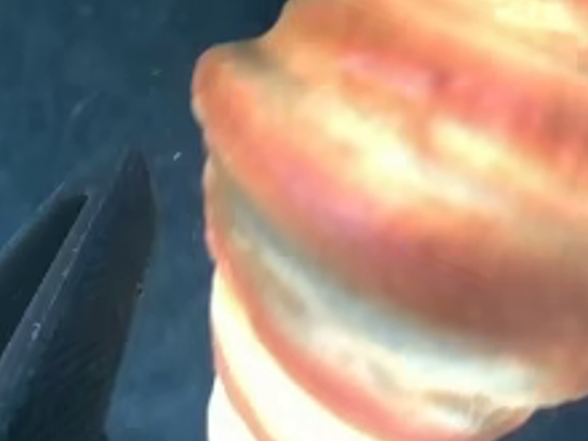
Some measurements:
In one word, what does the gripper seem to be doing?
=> Reaching
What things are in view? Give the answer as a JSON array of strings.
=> ["black gripper finger", "ridged orange and cream object", "dark blue surface"]
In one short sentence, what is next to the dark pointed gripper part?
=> A ridged orange and cream object is to the right of the gripper part.
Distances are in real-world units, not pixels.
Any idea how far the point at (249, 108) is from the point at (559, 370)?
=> roughly 58 mm
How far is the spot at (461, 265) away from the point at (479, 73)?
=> Around 25 mm, point to point.
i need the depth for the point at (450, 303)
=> Maybe 116 mm.
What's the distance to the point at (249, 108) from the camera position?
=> Its depth is about 123 mm.
